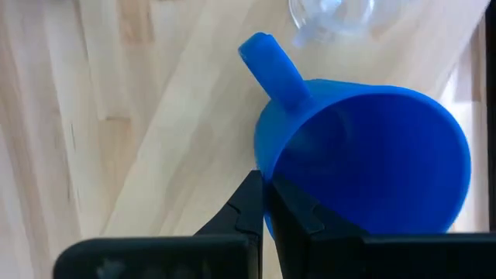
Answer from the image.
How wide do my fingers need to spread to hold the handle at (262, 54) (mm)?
About 15 mm
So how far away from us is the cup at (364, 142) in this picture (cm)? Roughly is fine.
About 15 cm
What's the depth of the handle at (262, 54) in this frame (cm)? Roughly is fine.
About 10 cm
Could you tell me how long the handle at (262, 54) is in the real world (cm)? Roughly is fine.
About 3 cm
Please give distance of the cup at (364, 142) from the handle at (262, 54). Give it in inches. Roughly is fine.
About 4 in
